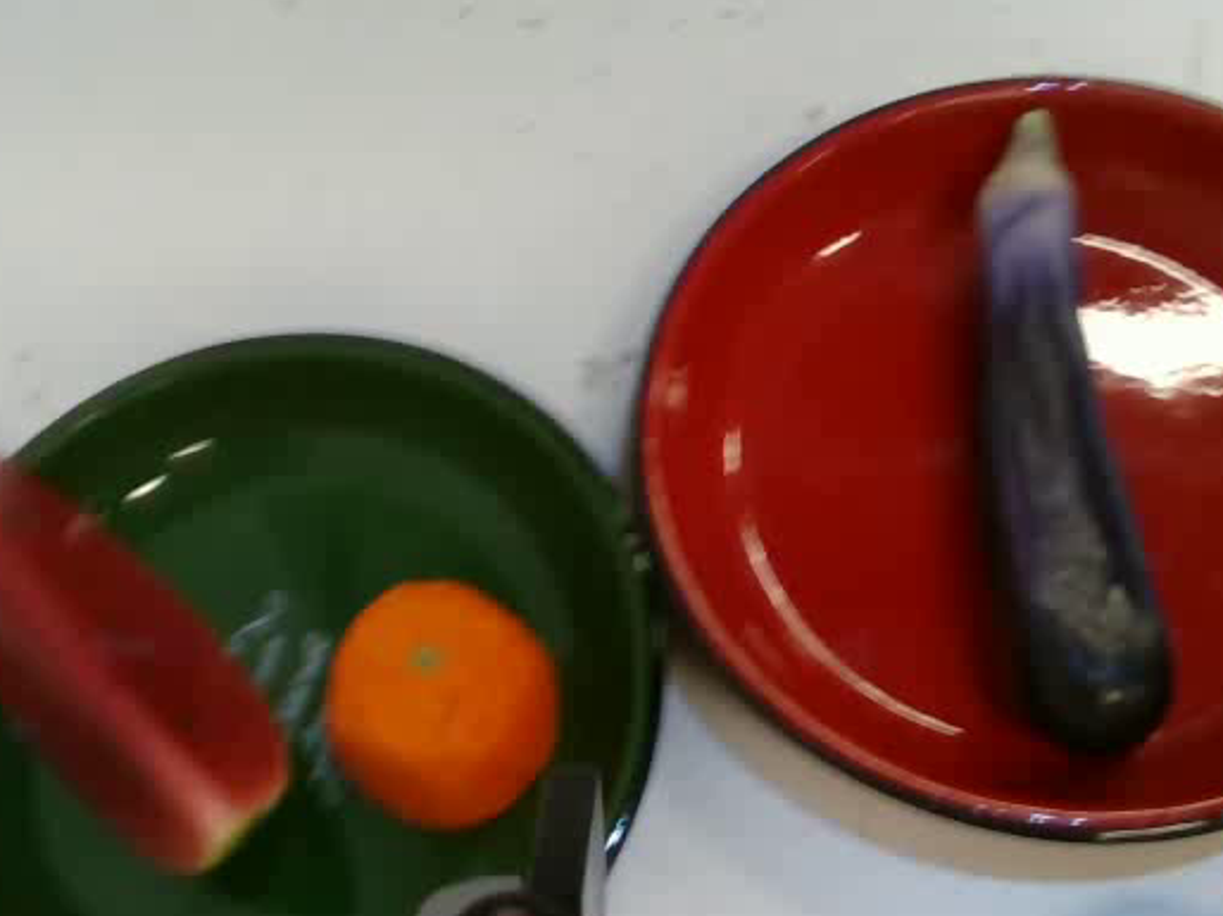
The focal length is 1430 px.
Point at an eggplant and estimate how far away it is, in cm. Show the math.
Position in the image: (1064, 493)
Endpoints: (986, 184), (1109, 752)
Span in pixels = sqrt((1109 - 986)^2 + (752 - 184)^2) = 581 px
Real span: about 17.7 cm
Depth = focal length * real span / span in pixels = 1430 * 17.7 / 581 = 43.6 cm
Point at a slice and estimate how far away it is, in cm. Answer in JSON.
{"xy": [93, 648], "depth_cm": 36.8}
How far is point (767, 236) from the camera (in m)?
0.452
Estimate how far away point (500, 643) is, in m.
0.390
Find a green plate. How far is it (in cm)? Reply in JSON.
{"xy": [246, 481], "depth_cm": 45.7}
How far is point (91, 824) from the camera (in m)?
0.417
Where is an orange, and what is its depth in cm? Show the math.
Position in the image: (441, 703)
Endpoints: (372, 796), (510, 611)
Span in pixels = sqrt((510 - 372)^2 + (796 - 611)^2) = 231 px
Real span: about 6.2 cm
Depth = focal length * real span / span in pixels = 1430 * 6.2 / 231 = 38.4 cm
